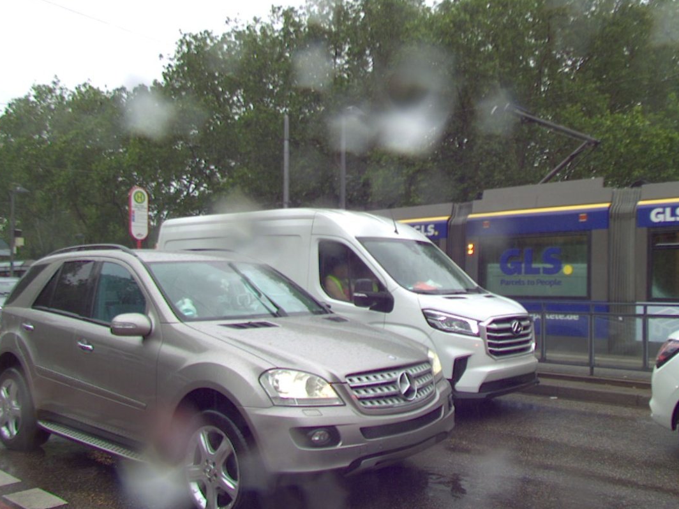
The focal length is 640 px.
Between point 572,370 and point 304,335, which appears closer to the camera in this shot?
point 304,335

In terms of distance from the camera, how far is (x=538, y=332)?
7.36 m

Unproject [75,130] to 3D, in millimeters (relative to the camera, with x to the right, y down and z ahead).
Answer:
(-21839, -9983, 53356)

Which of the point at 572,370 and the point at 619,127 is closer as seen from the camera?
the point at 572,370

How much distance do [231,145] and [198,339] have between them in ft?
143

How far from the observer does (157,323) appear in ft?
14.2

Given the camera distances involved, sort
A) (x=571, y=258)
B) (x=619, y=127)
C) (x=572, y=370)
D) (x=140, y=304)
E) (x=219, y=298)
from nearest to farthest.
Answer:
1. (x=140, y=304)
2. (x=219, y=298)
3. (x=572, y=370)
4. (x=571, y=258)
5. (x=619, y=127)

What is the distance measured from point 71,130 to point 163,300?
6360 centimetres

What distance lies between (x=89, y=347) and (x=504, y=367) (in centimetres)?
403

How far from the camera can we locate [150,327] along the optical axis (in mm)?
4320

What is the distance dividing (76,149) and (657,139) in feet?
146

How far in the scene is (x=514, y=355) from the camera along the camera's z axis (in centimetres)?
677

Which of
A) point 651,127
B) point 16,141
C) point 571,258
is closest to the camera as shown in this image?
point 571,258

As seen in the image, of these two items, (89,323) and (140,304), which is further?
(89,323)

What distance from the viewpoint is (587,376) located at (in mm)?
8480

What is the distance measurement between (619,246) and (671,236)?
0.86 m

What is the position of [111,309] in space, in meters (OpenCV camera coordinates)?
(-1.78, 0.42, 5.01)

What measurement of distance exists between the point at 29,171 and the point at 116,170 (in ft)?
35.4

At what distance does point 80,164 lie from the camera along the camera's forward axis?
52.2 m

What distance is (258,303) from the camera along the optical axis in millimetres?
5240

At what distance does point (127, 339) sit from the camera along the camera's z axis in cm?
446

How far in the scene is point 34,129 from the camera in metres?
63.7

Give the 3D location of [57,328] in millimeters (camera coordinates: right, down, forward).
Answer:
(-2245, 578, 5111)
